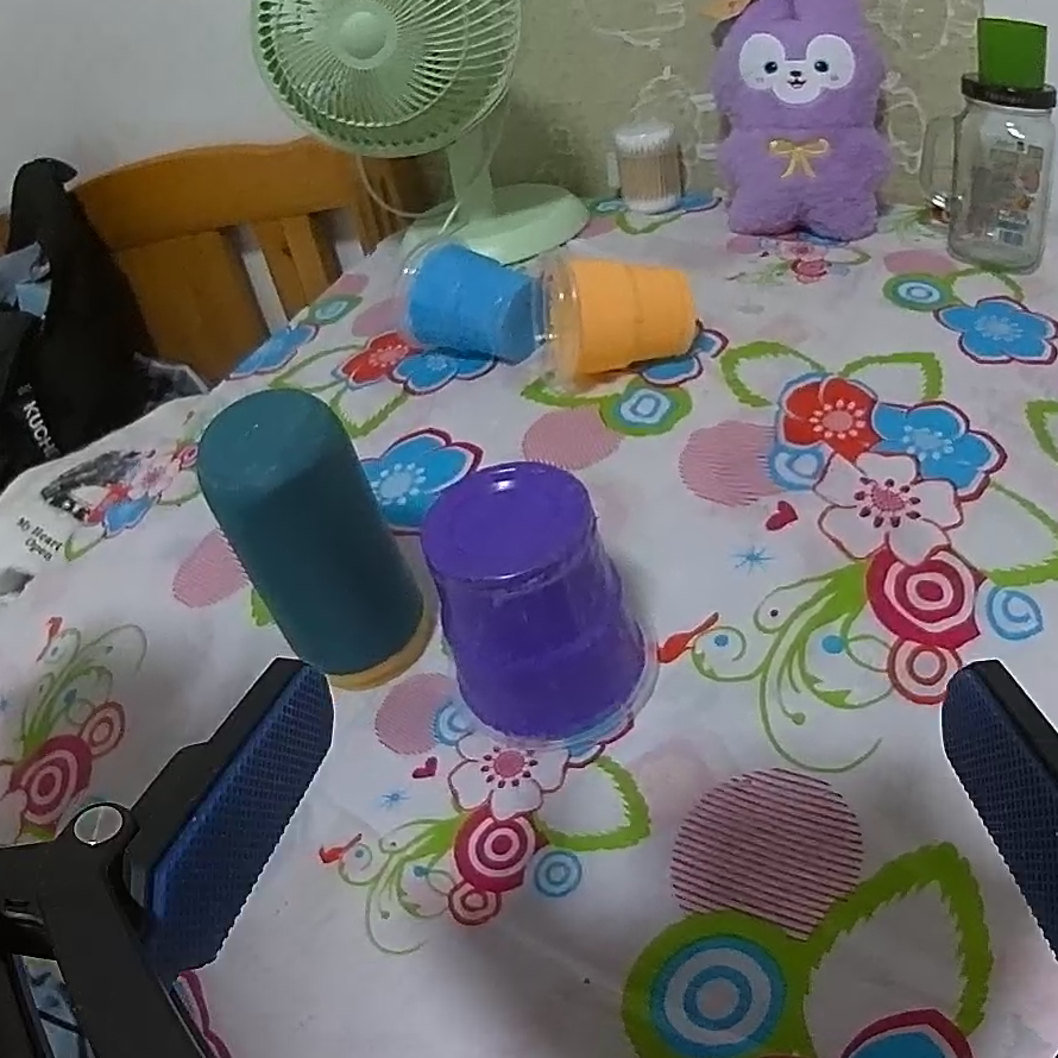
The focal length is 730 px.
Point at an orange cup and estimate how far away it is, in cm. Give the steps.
Position in the image: (613, 316)
Edges: (621, 262), (621, 367)
Span in pixels = 367 - 262 = 105 px
Real span: about 5.8 cm
Depth = focal length * real span / span in pixels = 730 * 5.8 / 105 = 40.3 cm
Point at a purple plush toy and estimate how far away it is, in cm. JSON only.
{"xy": [798, 69], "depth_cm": 49.7}
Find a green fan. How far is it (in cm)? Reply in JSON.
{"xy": [389, 16], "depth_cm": 41.3}
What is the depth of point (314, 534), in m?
0.219
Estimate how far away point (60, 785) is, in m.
0.220
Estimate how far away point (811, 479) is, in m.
0.330
